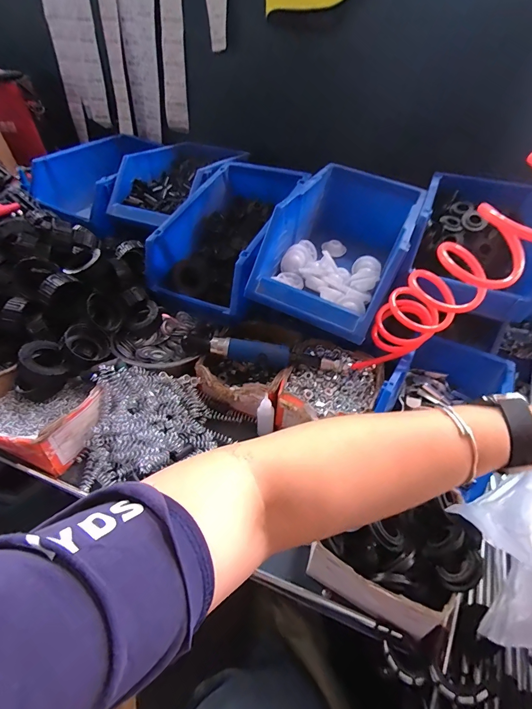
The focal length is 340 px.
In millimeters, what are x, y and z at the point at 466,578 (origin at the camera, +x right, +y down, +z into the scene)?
(180, 201, 302)

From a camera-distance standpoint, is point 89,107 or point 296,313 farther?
point 89,107

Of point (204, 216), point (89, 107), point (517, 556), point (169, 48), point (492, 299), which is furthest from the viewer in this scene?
point (89, 107)

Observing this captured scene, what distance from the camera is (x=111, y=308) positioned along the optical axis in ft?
1.847

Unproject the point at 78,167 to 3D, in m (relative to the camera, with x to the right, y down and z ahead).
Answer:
(-0.483, -0.482, 0.866)

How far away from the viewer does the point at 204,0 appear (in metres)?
0.779

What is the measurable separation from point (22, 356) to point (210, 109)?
79.4 cm

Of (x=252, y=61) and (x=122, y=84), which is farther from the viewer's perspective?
(x=122, y=84)

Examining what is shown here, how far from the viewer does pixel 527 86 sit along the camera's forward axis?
64.2 cm

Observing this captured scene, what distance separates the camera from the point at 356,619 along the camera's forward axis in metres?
0.337

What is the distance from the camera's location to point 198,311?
59.6cm

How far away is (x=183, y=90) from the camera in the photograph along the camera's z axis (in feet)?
2.977

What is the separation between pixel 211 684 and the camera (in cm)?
44.9

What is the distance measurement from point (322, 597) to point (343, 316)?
34.6 centimetres

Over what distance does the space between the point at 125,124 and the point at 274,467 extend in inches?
44.11

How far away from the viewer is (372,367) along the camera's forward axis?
554 mm

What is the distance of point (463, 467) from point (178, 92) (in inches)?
43.21

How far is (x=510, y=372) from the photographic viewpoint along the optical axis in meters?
0.498

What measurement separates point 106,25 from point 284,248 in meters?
0.864

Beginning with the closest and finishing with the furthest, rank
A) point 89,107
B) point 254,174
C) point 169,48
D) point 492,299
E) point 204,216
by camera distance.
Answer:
point 492,299
point 204,216
point 254,174
point 169,48
point 89,107

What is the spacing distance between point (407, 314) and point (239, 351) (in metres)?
0.268

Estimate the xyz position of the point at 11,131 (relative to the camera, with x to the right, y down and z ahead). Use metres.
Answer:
(-0.716, -0.627, 0.944)

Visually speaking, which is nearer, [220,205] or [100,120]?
[220,205]
